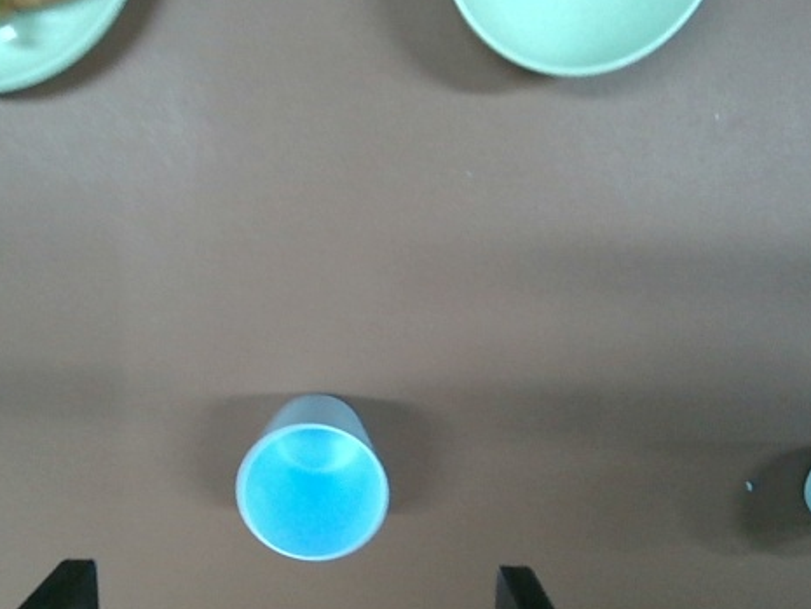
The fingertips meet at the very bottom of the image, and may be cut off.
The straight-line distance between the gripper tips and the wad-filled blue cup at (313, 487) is 25 cm.
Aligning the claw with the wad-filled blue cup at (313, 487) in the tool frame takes 1 cm left and 5 cm down.
